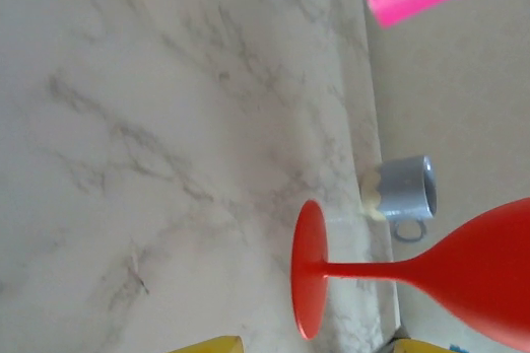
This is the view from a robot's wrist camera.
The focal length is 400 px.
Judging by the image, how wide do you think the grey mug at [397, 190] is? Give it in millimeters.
114 millimeters
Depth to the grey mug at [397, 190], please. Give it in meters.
0.546 meters
